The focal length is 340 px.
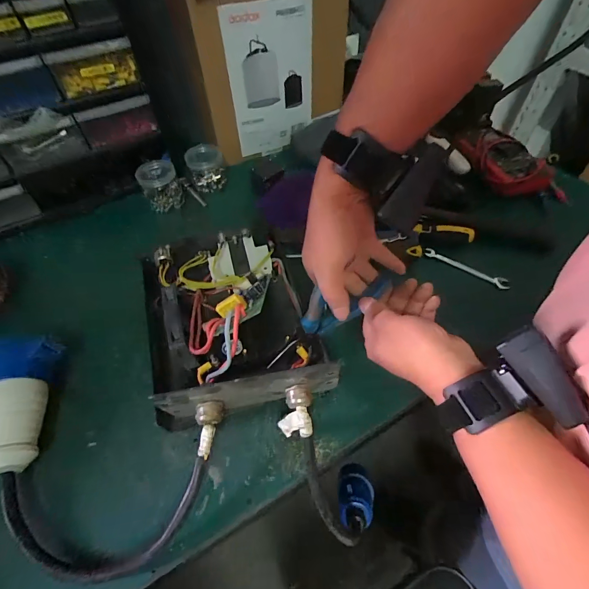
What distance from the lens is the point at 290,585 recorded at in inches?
35.98

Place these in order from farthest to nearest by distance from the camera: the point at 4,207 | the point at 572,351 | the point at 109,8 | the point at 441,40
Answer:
the point at 4,207, the point at 109,8, the point at 572,351, the point at 441,40

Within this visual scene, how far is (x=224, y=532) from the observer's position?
313mm

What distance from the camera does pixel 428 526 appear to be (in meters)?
0.93

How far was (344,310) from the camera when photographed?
0.995 ft

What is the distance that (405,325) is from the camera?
29.5cm

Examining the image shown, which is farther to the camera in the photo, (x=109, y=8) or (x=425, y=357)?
(x=109, y=8)

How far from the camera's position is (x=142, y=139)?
58.9 centimetres

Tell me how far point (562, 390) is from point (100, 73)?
0.67 m

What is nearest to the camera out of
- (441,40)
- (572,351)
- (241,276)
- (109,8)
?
(441,40)

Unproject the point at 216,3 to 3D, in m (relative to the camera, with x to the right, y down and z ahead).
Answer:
(-0.112, -0.416, 0.480)

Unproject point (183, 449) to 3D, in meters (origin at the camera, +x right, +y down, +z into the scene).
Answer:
(-0.117, 0.163, 0.355)

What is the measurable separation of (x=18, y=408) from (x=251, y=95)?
0.57 m

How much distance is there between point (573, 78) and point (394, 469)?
142.8 cm

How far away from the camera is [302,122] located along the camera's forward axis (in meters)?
0.67

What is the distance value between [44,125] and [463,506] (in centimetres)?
127.4

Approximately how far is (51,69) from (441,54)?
513 millimetres

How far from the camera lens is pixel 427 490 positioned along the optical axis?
100.1cm

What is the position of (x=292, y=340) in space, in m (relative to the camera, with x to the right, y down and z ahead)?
(-0.002, 0.048, 0.352)

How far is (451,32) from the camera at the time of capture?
217 millimetres

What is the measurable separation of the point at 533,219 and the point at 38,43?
2.417 feet

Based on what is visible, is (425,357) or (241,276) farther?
(241,276)

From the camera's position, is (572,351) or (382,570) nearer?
(572,351)
